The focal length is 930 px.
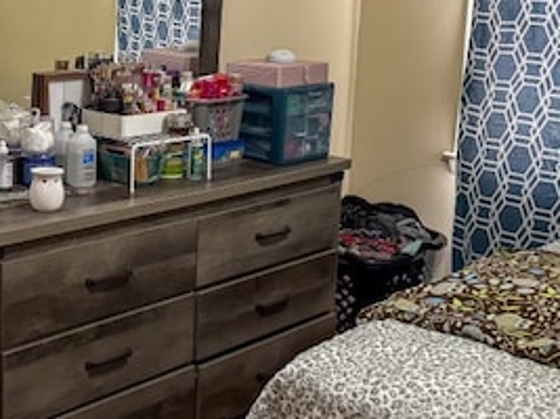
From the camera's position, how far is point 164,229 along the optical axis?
2366 millimetres

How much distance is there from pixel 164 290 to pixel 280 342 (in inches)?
22.5

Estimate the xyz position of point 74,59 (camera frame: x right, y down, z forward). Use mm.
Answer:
(-560, -410, 2491)

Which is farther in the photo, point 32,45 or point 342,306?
point 342,306

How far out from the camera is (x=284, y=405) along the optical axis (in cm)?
172

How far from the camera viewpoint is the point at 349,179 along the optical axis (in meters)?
3.73

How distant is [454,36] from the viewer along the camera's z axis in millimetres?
3389

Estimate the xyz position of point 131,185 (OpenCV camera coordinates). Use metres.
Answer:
(-0.39, -0.06, 2.39)

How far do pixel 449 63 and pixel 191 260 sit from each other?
1.41 m

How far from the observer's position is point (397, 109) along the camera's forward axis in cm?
358

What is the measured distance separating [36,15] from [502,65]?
1.61 meters

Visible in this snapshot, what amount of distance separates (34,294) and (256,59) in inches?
55.2

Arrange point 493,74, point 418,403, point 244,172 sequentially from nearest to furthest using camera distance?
point 418,403 < point 244,172 < point 493,74

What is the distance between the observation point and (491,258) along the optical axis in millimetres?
2383

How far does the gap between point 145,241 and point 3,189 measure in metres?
0.38

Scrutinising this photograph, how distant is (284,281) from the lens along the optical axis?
2.82 m

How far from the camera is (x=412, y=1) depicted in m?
3.47

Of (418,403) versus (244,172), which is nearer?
(418,403)

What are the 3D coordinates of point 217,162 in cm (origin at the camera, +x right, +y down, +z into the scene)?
(-19, -14, 277)

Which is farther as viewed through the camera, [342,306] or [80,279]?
[342,306]

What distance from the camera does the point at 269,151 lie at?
2.84 meters

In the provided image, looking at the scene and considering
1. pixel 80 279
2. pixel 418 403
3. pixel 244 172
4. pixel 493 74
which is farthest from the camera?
pixel 493 74

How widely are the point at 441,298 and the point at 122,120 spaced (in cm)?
93
